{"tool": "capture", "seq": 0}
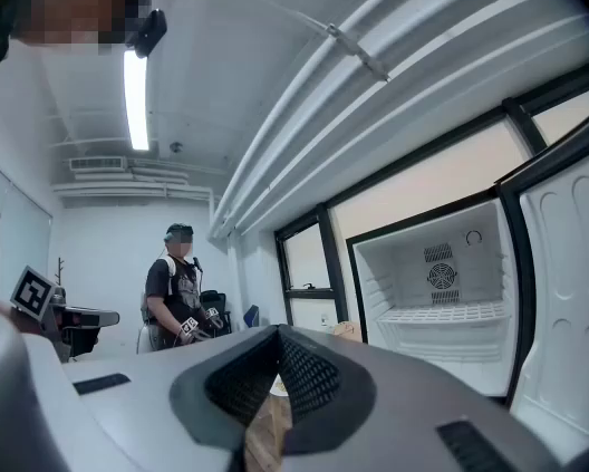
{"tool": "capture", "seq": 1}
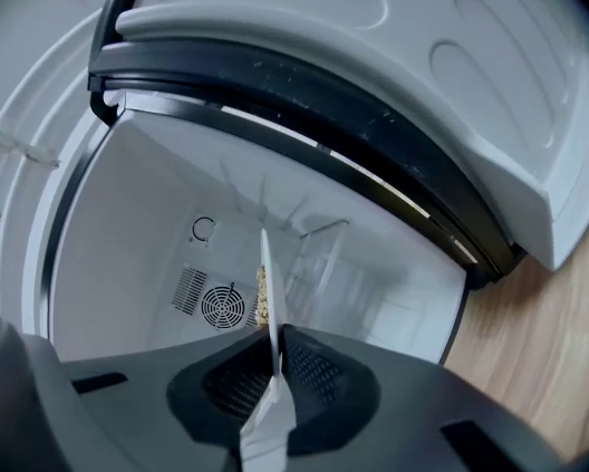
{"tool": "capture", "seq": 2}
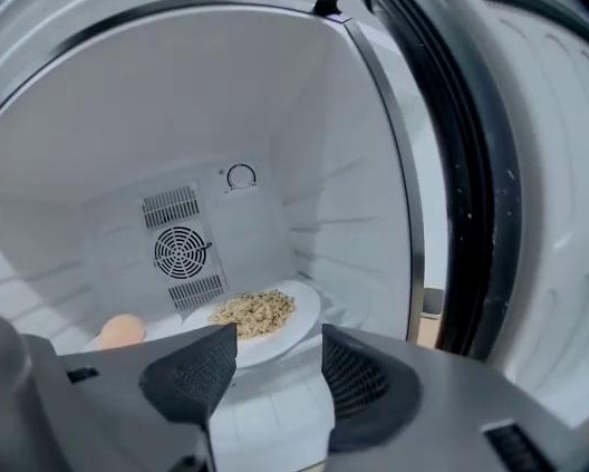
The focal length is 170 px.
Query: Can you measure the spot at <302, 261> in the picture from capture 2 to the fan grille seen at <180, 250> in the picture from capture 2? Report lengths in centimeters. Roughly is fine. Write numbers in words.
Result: nineteen centimetres
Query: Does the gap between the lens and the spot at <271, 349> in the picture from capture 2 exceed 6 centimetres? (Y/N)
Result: Y
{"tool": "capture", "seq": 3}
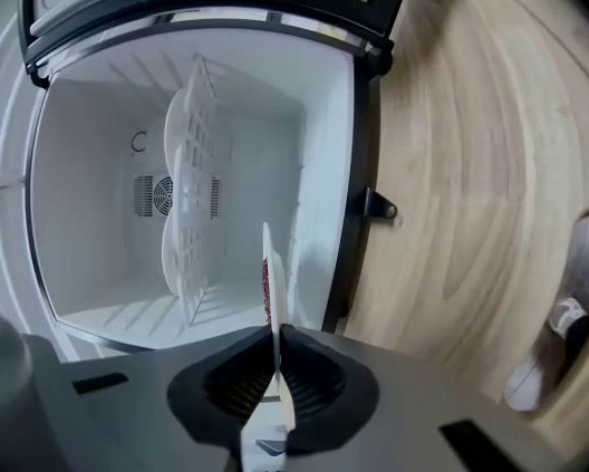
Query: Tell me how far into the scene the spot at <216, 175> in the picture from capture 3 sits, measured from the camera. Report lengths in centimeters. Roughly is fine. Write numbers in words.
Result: thirty-two centimetres
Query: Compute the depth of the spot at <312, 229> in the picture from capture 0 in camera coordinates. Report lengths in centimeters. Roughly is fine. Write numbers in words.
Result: one hundred eighty-two centimetres
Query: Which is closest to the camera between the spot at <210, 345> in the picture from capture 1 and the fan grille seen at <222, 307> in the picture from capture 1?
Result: the spot at <210, 345> in the picture from capture 1
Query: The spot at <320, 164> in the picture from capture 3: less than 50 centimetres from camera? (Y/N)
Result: Y
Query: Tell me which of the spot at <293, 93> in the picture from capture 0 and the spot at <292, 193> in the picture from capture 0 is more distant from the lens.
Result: the spot at <292, 193> in the picture from capture 0
